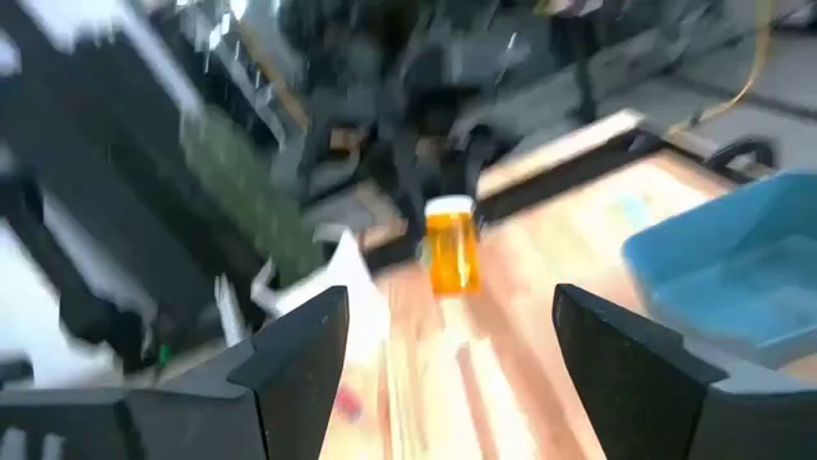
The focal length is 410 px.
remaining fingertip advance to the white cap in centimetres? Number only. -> 19.7
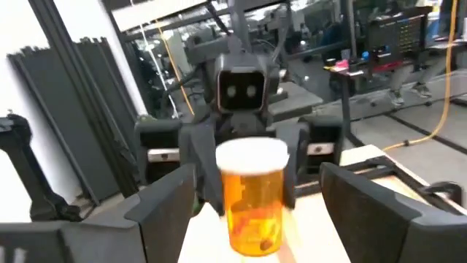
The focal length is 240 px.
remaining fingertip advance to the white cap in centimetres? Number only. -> 3.6
